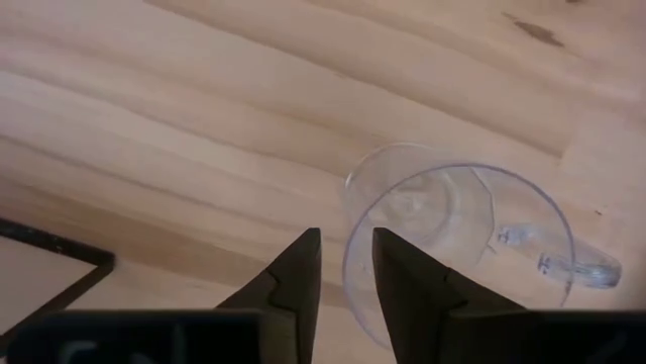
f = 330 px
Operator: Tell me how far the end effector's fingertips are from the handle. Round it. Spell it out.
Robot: seventeen centimetres
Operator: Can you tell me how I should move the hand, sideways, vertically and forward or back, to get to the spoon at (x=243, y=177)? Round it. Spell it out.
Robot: not in this picture
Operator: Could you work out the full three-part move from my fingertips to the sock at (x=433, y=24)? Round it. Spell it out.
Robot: not in view
